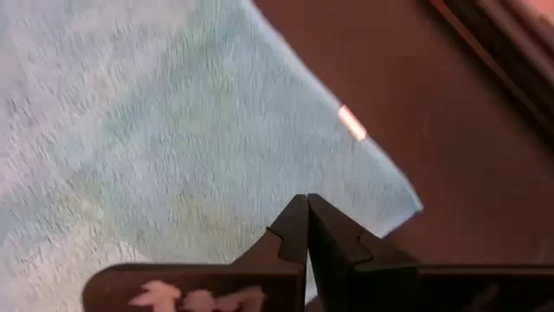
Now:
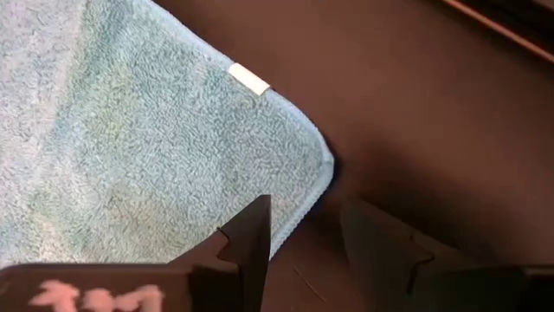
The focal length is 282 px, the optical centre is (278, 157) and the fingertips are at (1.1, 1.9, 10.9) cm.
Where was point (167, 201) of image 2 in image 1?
[246, 209]
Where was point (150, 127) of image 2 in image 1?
[241, 136]
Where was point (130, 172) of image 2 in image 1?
[210, 173]
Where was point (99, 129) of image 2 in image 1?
[182, 123]
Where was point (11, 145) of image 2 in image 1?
[57, 110]
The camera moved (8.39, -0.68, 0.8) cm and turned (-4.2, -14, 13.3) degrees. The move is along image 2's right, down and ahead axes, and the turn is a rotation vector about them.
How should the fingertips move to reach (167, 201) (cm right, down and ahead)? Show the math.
Same point in image 1: (246, 209)
Lens distortion: small
Corrected for the turn = (246, 209) rotated by (4.2, 14, -13.3) degrees = (325, 186)
Disparity in x = 325 - 167 = 158 px
Pixels from centre = 325 - 278 = 47 px
Depth = (focal length * move right - pixels from centre * move ahead) / disparity = (282 * 8.39 - 47 * 0.8) / 158 = (2365.98 - 37.6) / 158 = 2328.38 / 158 = 14.7 cm
Right of the camera = (x - centre x) * depth / focal length = (167 - 278) * 14.7 / 282 = -5.8 cm
Down from the camera = (y - centre y) * depth / focal length = (201 - 157) * 14.7 / 282 = 2.3 cm
Offset = (right, down, depth) - fingertips = (-5.8, 2.3, 14.7) - (1.1, 1.9, 10.9) = (-6.9, 0.4, 3.8) cm
Would the fingertips close on that exact spot? no
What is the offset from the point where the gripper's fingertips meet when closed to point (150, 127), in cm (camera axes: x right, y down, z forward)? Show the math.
Same point in image 1: (241, 136)
Lens distortion: small
Corrected for the turn = (241, 136) rotated by (4.2, 14, -13.3) degrees = (303, 116)
Disparity in x = 303 - 150 = 153 px
Pixels from centre = 303 - 278 = 25 px
Depth = (focal length * move right - pixels from centre * move ahead) / disparity = (282 * 8.39 - 25 * 0.8) / 153 = (2365.98 - 20) / 153 = 2345.98 / 153 = 15.3 cm
Right of the camera = (x - centre x) * depth / focal length = (150 - 278) * 15.3 / 282 = -6.9 cm
Down from the camera = (y - centre y) * depth / focal length = (127 - 157) * 15.3 / 282 = -1.6 cm
Offset = (right, down, depth) - fingertips = (-6.9, -1.6, 15.3) - (1.1, 1.9, 10.9) = (-8.0, -3.5, 4.4) cm
Would the fingertips close on that exact spot? no
